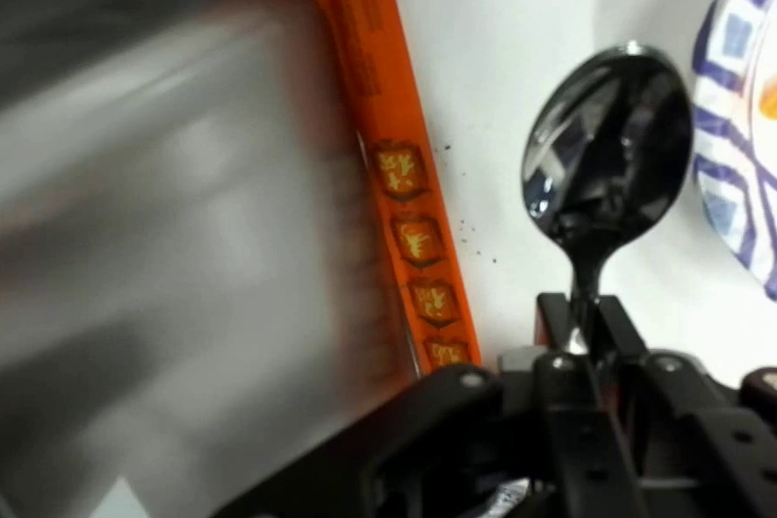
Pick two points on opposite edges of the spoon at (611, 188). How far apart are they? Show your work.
Physical span: about 3.5 cm
Endpoints: (528, 138), (659, 218)
Apparent span = sqrt((659 - 528)^2 + (218 - 138)^2) = 153 px
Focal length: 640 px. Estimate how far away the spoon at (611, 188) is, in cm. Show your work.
Depth = focal length * physical span / apparent span = 640 * 3.5 / 153 = 14.6 cm
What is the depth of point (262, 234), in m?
0.189
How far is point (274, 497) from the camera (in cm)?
9.0
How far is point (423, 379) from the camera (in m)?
0.122
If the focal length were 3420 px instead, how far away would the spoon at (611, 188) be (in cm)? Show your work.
Depth = focal length * physical span / apparent span = 3420 * 3.5 / 153 = 78.2 cm
